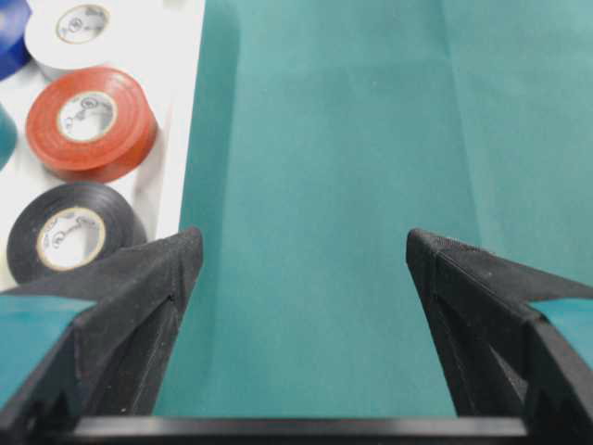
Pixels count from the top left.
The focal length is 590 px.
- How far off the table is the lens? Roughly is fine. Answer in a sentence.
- The lens's height over the table is 298 millimetres.
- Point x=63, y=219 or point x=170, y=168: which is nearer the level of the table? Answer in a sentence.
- The one that's lower is point x=63, y=219.
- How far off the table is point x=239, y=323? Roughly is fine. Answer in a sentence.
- Measured up from the table, point x=239, y=323 is at 0 millimetres.
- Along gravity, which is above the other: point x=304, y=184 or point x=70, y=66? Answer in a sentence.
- Of point x=304, y=184 and point x=70, y=66, point x=70, y=66 is higher.
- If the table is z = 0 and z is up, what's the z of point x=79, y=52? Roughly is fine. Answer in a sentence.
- Relative to the table, the height of point x=79, y=52 is 21 millimetres.
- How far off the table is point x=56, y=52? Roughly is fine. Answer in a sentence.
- Point x=56, y=52 is 21 millimetres above the table.
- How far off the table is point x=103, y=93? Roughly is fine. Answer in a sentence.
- Relative to the table, the height of point x=103, y=93 is 21 millimetres.
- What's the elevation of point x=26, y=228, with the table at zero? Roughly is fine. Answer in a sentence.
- Point x=26, y=228 is 20 millimetres above the table.
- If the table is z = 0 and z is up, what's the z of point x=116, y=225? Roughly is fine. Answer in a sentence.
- Point x=116, y=225 is 20 millimetres above the table.
